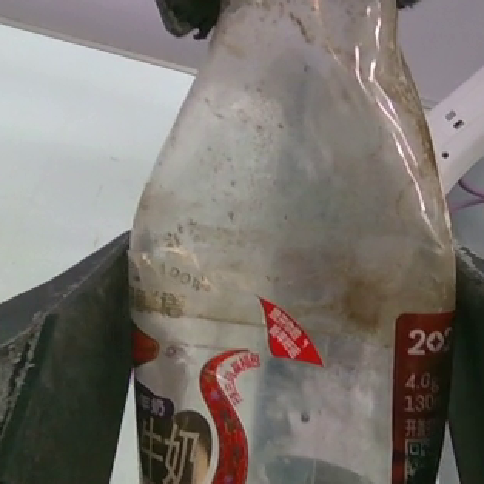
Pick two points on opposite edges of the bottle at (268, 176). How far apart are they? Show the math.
Actual span ≈ 5.4 cm
Endpoints: (151, 176), (436, 176)
Span in the image = 436 - 151 = 285 px
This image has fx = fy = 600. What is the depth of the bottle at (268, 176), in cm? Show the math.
Distance from the camera = focal length × actual span / span in the image = 600 × 5.4 / 285 = 11.4 cm
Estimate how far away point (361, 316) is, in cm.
10.7
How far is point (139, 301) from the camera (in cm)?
11.3
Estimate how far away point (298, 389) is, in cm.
10.6
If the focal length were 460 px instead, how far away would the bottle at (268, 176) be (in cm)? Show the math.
Distance from the camera = focal length × actual span / span in the image = 460 × 5.4 / 285 = 8.7 cm
